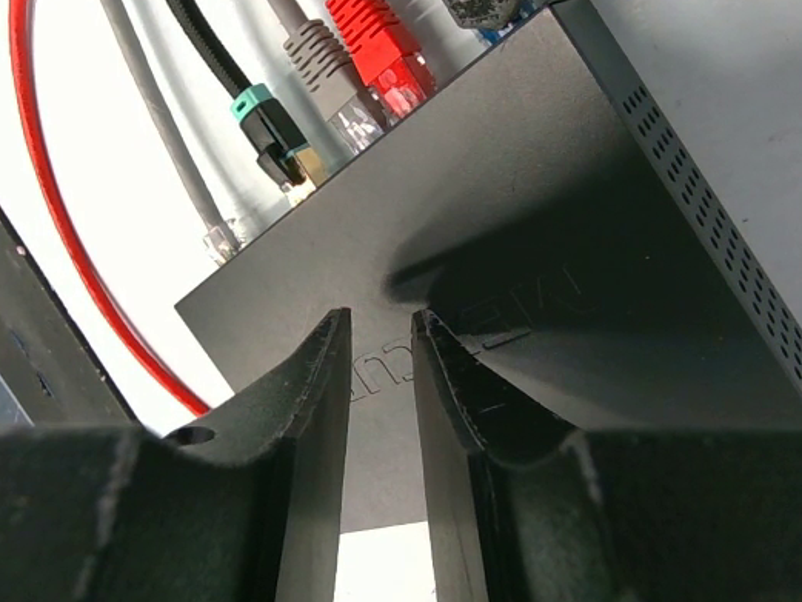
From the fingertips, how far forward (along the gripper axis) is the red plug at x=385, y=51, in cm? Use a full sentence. The approach-axis offset between the TCP and the red plug at x=385, y=51 is 4.1 cm.
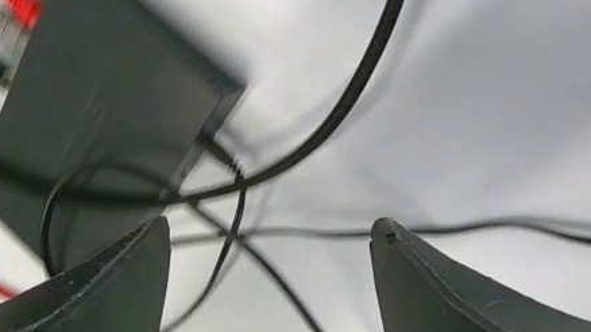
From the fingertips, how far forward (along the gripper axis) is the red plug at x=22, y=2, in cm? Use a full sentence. The approach-axis offset between the TCP and the red plug at x=22, y=2 is 15.3 cm.
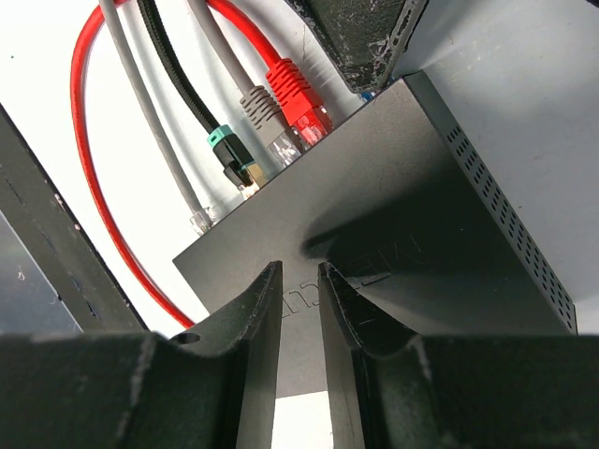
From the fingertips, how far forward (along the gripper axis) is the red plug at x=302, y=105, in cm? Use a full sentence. The approach-axis offset between the TCP and the red plug at x=302, y=105 is 4.1 cm.
